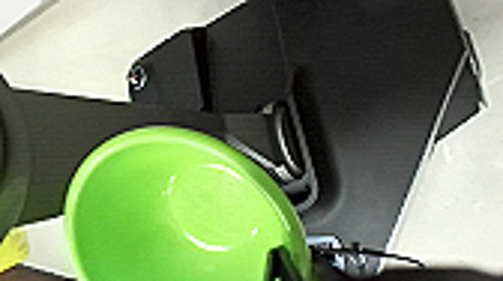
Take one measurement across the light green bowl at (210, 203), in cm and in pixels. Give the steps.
True span ≈ 12.2 cm
Endpoints: (67, 203), (291, 203)
Apparent span = 291 - 67 = 224 px
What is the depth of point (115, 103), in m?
0.195
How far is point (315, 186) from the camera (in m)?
0.383
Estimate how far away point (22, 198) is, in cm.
15.6
